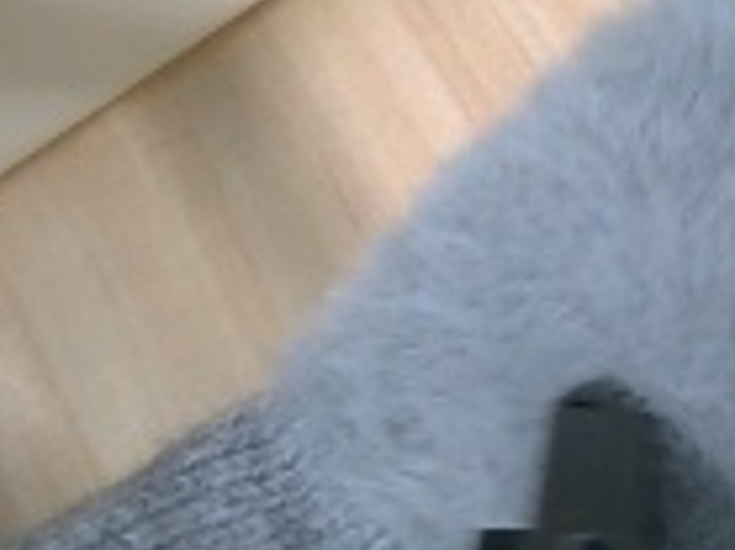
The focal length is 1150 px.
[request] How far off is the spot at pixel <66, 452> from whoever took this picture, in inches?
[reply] 8.0 in
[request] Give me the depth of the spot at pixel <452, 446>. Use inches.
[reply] 3.8 in
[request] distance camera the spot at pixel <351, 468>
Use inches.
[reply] 3.9 in
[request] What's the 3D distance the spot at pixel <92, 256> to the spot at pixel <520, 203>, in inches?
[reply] 4.9 in
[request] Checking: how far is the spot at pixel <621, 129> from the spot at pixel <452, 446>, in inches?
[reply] 1.3 in
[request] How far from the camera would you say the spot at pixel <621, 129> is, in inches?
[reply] 4.0 in
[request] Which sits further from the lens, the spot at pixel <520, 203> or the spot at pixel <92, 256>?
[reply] The spot at pixel <92, 256>
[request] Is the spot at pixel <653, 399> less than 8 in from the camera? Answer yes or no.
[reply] Yes
